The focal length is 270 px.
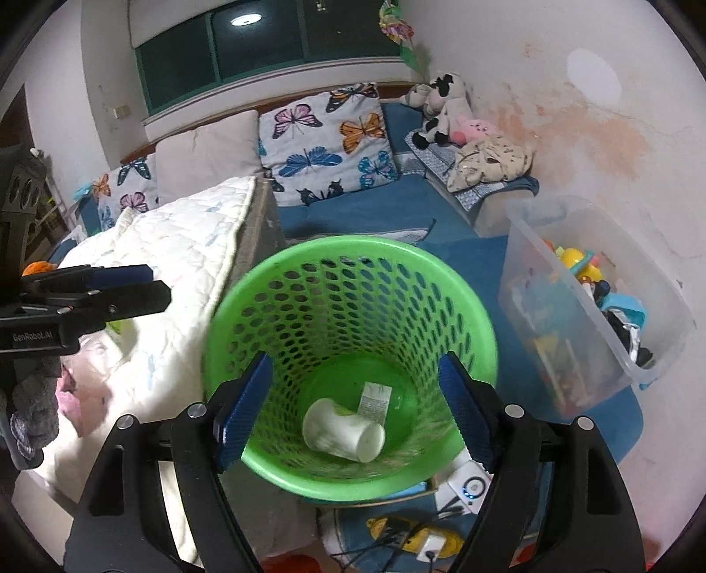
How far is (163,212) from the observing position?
0.52 metres

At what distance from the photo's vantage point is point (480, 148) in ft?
2.46

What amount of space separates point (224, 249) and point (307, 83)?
1.74 metres

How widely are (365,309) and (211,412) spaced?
12.47 inches

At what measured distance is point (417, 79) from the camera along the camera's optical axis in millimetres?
1424

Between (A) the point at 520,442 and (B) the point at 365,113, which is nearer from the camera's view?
(A) the point at 520,442

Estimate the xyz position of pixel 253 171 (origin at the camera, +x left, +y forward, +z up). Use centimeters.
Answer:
(44.2, 106.2, 49.6)

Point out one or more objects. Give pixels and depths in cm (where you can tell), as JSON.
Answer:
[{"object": "storage bin", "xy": [591, 282]}, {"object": "white cup", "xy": [342, 430], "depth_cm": 27.5}, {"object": "green basket", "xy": [349, 282], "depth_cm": 35.0}]

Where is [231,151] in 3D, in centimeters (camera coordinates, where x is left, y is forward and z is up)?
(53.7, 100.0, 57.9)

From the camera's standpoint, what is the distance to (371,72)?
4.800ft

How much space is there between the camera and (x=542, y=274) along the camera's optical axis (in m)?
0.40

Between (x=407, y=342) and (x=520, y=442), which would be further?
(x=407, y=342)

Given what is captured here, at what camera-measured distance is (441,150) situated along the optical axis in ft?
3.18

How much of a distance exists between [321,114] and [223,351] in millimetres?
1074

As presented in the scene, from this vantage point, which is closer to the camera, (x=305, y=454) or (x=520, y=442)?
(x=520, y=442)

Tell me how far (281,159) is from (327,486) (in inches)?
45.50

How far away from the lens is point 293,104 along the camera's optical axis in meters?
0.96

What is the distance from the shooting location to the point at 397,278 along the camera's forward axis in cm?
32.3
